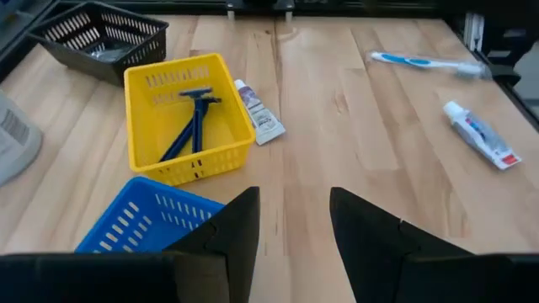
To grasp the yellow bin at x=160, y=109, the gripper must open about 11.3 centimetres.
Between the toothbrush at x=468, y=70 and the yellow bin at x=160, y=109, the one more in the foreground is the yellow bin.
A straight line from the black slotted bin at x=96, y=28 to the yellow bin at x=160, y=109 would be 22.2 centimetres long.
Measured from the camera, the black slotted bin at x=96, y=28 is 43.5 centimetres away.
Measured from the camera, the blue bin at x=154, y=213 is 24.7 centimetres away.
